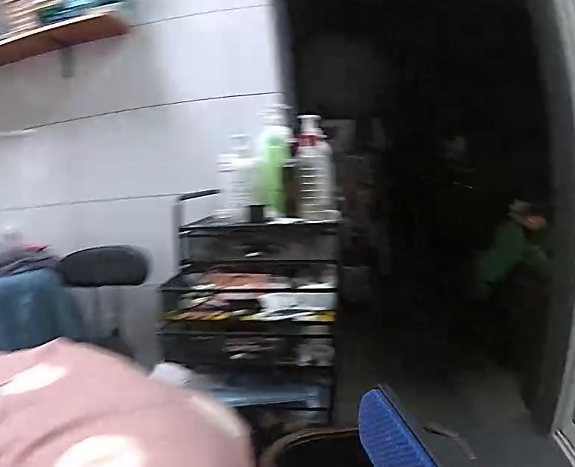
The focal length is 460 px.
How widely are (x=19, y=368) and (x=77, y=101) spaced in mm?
1278

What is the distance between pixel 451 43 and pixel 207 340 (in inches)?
68.13

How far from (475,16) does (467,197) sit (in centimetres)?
154.2

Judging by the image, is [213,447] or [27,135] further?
[27,135]

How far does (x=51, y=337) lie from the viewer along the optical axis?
1239 mm

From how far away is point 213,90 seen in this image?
4.616ft

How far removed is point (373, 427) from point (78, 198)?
1.570 metres

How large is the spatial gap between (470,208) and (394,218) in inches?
22.43

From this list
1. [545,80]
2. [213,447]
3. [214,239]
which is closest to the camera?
[213,447]

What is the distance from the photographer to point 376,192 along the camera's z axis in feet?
10.395

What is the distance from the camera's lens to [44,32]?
1253mm

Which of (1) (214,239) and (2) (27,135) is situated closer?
(1) (214,239)

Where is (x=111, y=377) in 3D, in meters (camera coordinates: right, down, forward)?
(-0.172, 0.144, 0.419)

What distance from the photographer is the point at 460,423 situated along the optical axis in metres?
1.698

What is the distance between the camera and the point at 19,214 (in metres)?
1.509

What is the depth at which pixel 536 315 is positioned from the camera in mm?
1789

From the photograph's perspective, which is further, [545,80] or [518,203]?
[518,203]

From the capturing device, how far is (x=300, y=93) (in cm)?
143.6

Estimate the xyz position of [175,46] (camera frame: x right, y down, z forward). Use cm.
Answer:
(-34.1, -62.2, 139.9)

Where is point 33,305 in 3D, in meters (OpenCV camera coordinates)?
(-0.727, 0.206, 1.172)

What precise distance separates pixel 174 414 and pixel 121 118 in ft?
4.208

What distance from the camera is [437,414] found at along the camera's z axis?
1820 millimetres

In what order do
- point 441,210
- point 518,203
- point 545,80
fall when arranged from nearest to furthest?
point 545,80, point 518,203, point 441,210
